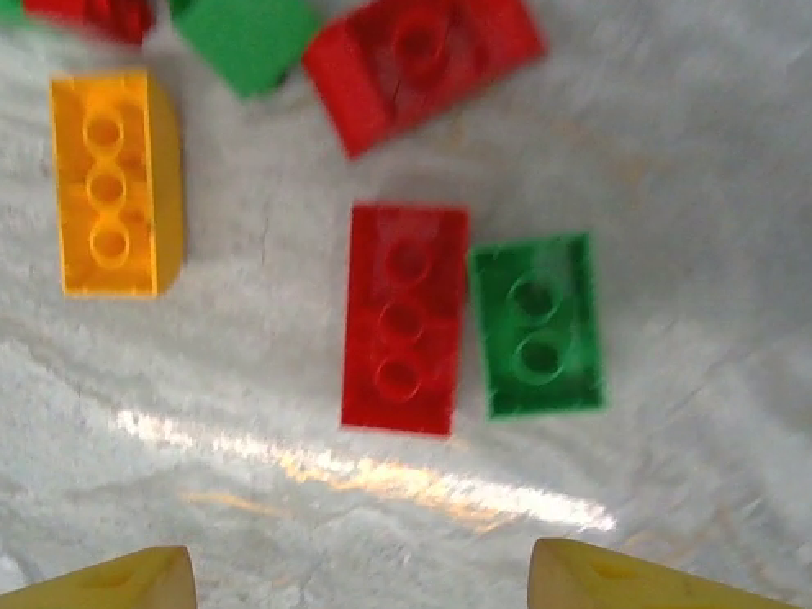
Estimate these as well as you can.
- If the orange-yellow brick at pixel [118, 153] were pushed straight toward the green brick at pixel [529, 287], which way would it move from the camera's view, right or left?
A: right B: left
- A
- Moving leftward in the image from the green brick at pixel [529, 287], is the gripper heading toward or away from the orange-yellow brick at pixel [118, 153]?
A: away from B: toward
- B
